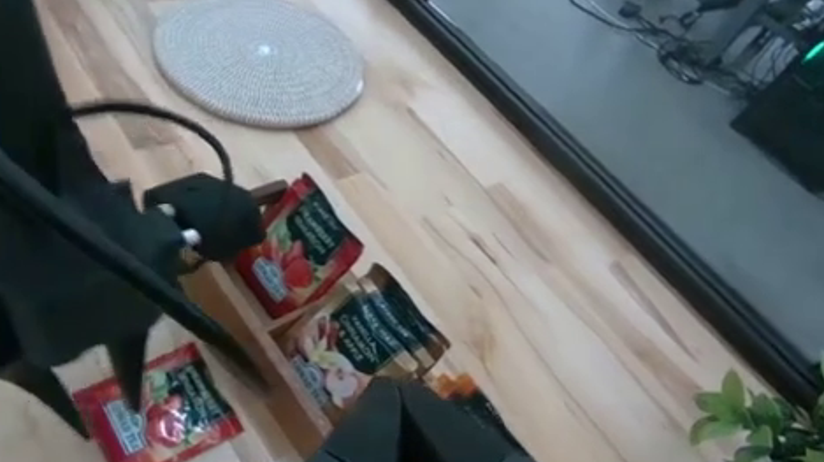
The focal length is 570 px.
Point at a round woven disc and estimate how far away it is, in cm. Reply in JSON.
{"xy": [255, 57], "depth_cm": 52.7}
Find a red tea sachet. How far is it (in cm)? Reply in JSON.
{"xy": [150, 441], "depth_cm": 31.7}
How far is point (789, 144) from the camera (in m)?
2.255
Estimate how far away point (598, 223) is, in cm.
52.4
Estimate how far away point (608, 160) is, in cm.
212.0
